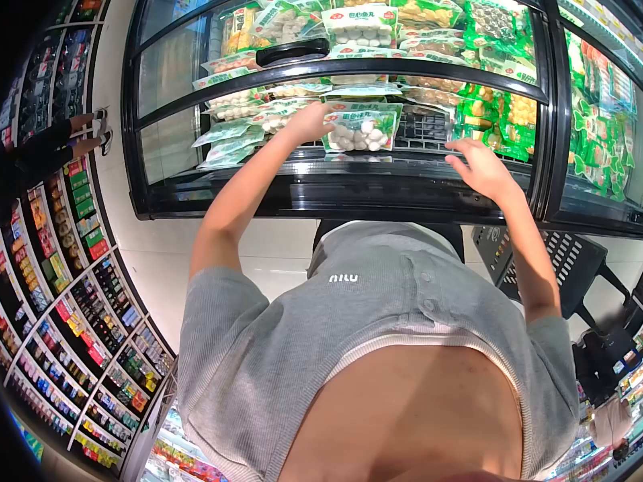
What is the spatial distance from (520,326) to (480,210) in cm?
25.6

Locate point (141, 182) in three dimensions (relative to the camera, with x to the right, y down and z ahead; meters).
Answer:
(-0.459, -0.150, 0.486)

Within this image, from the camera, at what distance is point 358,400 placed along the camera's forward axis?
135 mm

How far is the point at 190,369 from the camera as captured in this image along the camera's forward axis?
0.524 ft

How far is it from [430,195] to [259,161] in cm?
27.8

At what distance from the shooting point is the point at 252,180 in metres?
0.340

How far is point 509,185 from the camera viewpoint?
272 mm

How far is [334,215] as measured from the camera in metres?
0.515

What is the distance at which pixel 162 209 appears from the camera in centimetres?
132.4

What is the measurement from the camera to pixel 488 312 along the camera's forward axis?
172 mm

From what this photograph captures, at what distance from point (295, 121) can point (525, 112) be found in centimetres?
63.4

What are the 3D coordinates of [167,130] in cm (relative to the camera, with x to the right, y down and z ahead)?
(-56.9, -39.7, 69.9)

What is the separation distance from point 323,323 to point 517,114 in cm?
72.9

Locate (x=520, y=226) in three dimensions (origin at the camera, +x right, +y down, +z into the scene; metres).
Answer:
(0.280, -0.024, 0.266)

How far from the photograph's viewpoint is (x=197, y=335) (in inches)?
7.28

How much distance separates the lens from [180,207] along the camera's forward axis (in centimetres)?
148.2
